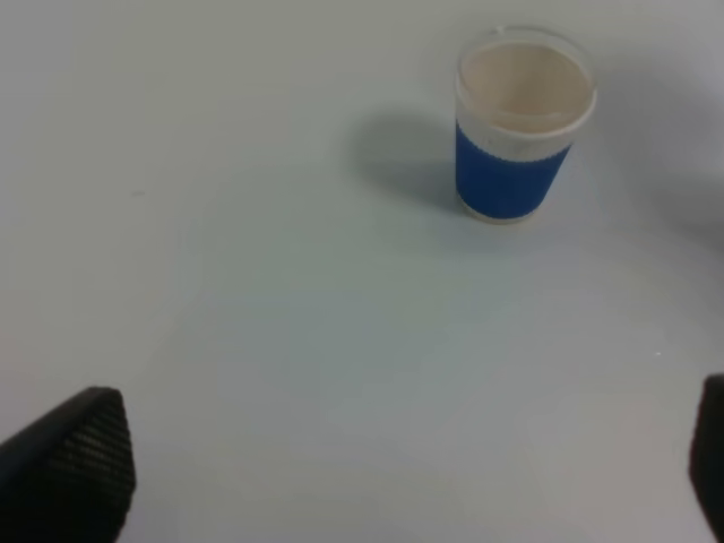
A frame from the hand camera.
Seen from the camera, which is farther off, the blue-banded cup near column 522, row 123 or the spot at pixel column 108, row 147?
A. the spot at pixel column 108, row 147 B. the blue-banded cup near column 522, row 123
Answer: A
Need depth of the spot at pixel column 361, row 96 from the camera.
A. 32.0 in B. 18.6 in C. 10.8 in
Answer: B
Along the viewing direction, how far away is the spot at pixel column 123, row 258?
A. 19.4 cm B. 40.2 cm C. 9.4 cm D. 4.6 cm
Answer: B
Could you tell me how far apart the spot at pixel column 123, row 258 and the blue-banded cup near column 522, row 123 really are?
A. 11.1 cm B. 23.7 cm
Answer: B
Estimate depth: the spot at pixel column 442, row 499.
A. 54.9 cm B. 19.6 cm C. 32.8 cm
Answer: C
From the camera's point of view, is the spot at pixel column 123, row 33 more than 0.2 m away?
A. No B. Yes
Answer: B
